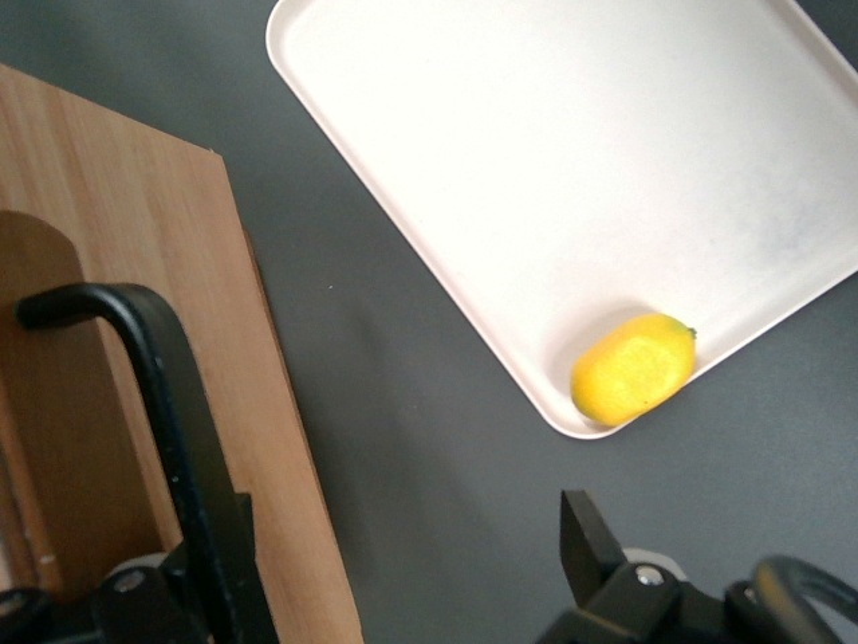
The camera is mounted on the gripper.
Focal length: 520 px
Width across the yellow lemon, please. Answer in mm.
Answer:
Something like 50 mm.
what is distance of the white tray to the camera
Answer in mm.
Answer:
About 343 mm from the camera.
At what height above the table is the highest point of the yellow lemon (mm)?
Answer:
Its top is 47 mm up.
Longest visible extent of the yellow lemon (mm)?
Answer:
Around 81 mm, longest side.
